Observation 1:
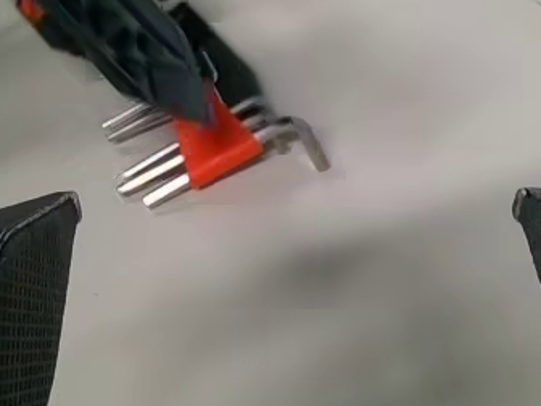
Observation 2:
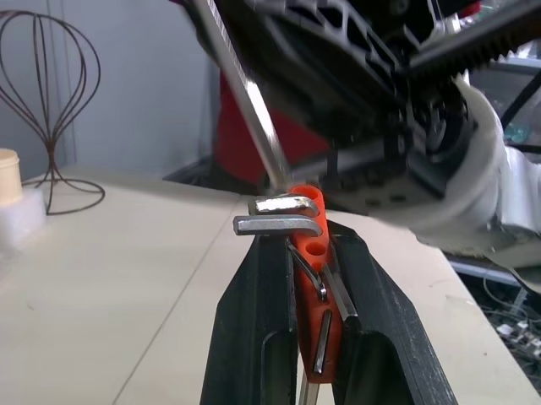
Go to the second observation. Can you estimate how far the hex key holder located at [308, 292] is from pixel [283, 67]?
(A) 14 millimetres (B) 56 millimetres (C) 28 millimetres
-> (B)
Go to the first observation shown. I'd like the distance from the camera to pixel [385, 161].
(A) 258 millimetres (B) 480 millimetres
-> (A)
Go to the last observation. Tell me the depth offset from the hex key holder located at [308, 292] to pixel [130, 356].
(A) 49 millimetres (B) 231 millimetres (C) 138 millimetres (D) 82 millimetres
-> (B)
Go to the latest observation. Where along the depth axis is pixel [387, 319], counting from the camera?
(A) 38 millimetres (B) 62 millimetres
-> (B)
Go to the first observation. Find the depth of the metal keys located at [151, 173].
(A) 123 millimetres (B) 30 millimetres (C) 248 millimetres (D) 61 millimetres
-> (C)
